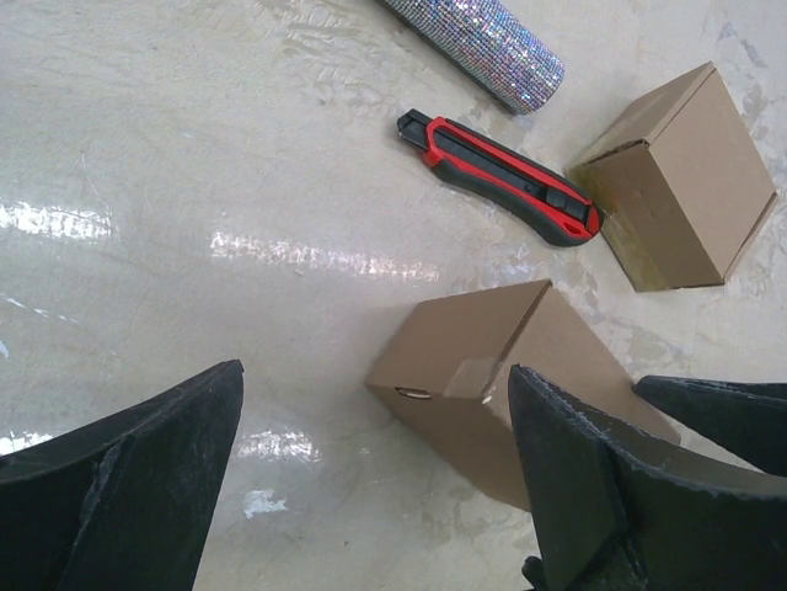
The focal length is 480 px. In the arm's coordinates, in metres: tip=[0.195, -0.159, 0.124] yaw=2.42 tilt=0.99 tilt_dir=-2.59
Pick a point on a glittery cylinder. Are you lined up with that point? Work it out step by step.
Glittery cylinder: at (474, 31)
Where the gripper would land if lowered straight down: (294, 363)
Gap right in the picture: about 0.088 m
Gap up in the picture: about 0.186 m
Picture right, in the arm's axes = (cos(yaw), sin(yaw)) = (cos(2.42), sin(2.42)) = (-0.751, 0.661)
Picture up, in the arm's axes = (-sin(yaw), cos(yaw)) = (-0.661, -0.751)
Move = gap right * picture right + gap up * picture up = 0.088 * (-0.751, 0.661) + 0.186 * (-0.661, -0.751) = (-0.189, -0.082) m
Goal = tip + move = (0.195, -0.159) + (-0.189, -0.082) = (0.006, -0.241) m
Length of the move = sqrt((-0.189)^2 + (-0.082)^2) = 0.206 m
Lined up (within 0.02 m)? 0.206 >= 0.02, so no
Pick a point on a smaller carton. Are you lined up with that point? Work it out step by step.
Smaller carton: at (676, 175)
Where the gripper would land if lowered straight down: (294, 363)
Gap right in the picture: about 0.217 m
Gap up in the picture: about 0.112 m
Picture right, in the arm's axes = (cos(yaw), sin(yaw)) = (cos(2.42), sin(2.42)) = (-0.751, 0.661)
Picture up, in the arm's axes = (-sin(yaw), cos(yaw)) = (-0.661, -0.751)
Move = gap right * picture right + gap up * picture up = 0.217 * (-0.751, 0.661) + 0.112 * (-0.661, -0.751) = (-0.237, 0.059) m
Goal = tip + move = (0.195, -0.159) + (-0.237, 0.059) = (-0.042, -0.100) m
Length of the move = sqrt((-0.237)^2 + 0.059^2) = 0.244 m
Lined up (within 0.02 m)? 0.244 >= 0.02, so no
